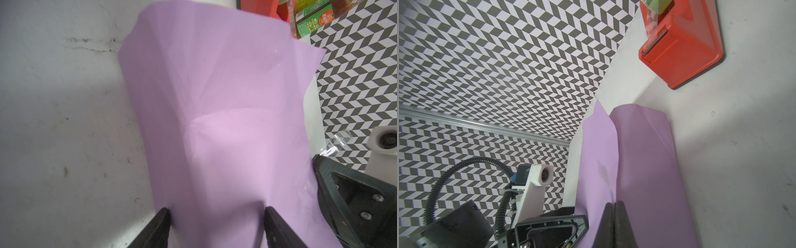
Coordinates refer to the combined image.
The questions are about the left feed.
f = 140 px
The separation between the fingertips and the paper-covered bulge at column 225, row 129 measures 0.06 m.
